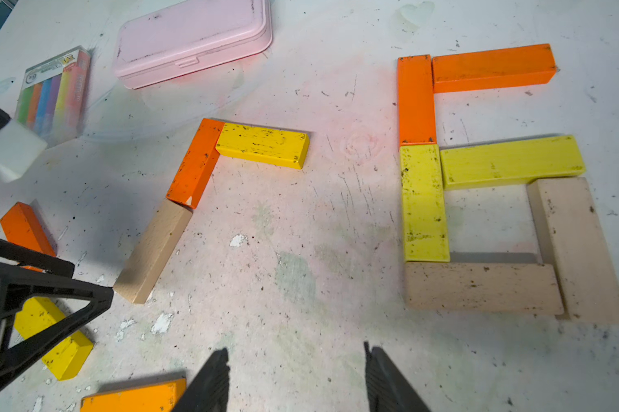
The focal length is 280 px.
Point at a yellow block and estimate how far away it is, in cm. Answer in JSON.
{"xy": [264, 145], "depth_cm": 26.4}
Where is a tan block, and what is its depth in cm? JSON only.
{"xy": [153, 253], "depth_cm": 25.3}
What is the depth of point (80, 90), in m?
0.375
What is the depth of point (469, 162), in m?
0.213
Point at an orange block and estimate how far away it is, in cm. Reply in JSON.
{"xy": [195, 162], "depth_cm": 27.7}
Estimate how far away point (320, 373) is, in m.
0.201
